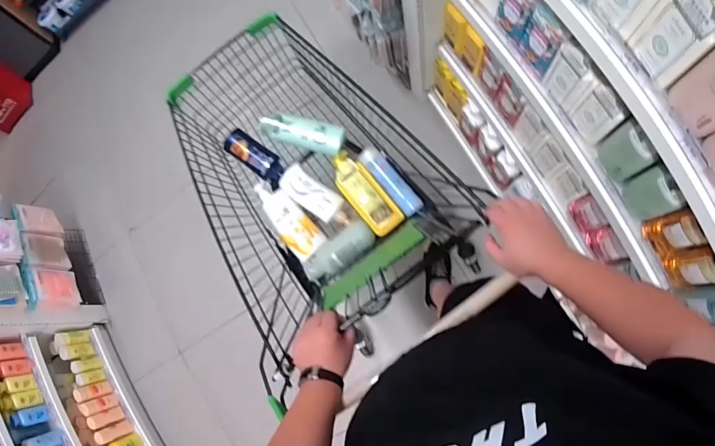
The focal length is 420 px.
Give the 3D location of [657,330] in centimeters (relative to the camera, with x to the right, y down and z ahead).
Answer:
(33.3, 12.6, 37.6)

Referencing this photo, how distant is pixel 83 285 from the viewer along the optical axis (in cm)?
161.7

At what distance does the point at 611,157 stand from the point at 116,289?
207.2 cm

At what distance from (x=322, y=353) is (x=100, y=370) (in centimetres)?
149.0

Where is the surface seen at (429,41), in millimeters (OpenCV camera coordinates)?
(203, -553, 1185)

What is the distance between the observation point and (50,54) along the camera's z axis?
78.62 inches

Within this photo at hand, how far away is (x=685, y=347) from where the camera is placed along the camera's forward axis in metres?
0.315

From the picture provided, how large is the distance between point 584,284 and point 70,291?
1.904 m

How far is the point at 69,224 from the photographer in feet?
6.397

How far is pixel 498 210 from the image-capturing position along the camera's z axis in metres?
0.626

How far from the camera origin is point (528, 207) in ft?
1.988

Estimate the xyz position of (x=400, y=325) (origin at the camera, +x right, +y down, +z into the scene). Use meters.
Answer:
(0.147, 0.362, 1.460)

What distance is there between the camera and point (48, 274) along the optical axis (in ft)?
4.786

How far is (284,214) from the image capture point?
44.73 inches

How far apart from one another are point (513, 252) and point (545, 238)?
52 millimetres

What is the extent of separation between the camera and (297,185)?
115.5 cm
